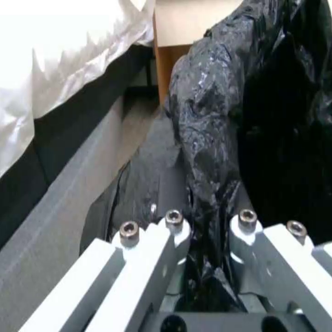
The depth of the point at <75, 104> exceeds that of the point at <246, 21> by 42 cm.
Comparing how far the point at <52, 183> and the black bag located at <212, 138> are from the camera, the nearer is the black bag located at <212, 138>.
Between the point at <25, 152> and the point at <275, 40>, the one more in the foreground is the point at <275, 40>.
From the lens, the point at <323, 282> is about 6 cm away.
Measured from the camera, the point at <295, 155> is 22 cm away.
